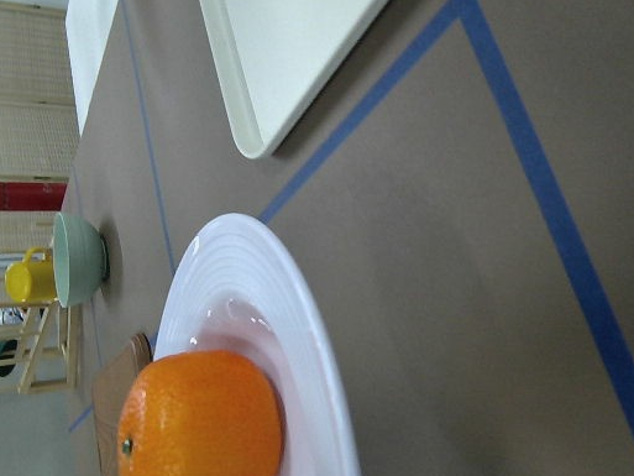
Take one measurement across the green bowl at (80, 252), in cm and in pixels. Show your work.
Physical size ≈ 11.8 cm
Opposite edges: (80, 218), (80, 302)
Apparent size = 302 − 218 = 84 px
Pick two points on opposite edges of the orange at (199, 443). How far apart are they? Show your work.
Physical size ≈ 5.8 cm
Opposite edges: (119, 443), (282, 443)
Apparent size = 282 − 119 = 163 px
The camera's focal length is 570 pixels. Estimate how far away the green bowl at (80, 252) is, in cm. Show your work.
Depth = focal length × physical size ÷ apparent size = 570 × 11.8 ÷ 84 = 80.1 cm
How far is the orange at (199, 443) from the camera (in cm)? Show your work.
Depth = focal length × physical size ÷ apparent size = 570 × 5.8 ÷ 163 = 20.3 cm
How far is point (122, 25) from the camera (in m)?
0.681
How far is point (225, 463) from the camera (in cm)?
19.5
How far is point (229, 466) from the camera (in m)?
0.196
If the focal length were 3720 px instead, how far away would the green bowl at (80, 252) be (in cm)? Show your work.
Depth = focal length × physical size ÷ apparent size = 3720 × 11.8 ÷ 84 = 522.6 cm
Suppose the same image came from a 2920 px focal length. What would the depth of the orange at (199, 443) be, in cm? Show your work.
Depth = focal length × physical size ÷ apparent size = 2920 × 5.8 ÷ 163 = 103.9 cm
